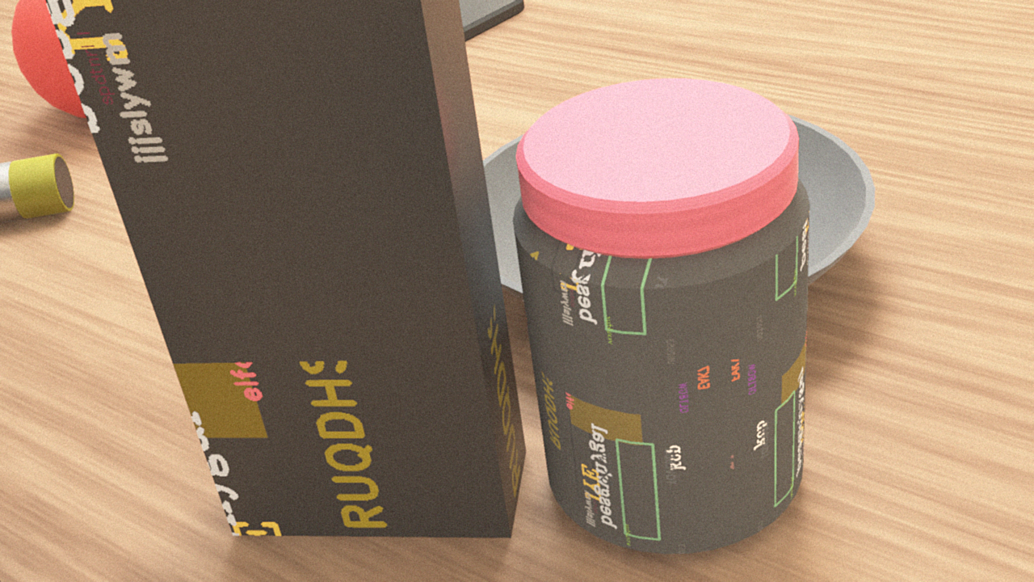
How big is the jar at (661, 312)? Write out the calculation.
True size ≈ 12.5 cm
Endpoints: (661, 78), (661, 553)
Size in the image = 553 − 78 = 475 px
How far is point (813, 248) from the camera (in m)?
0.419
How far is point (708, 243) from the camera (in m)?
0.267
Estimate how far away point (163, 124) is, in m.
0.273
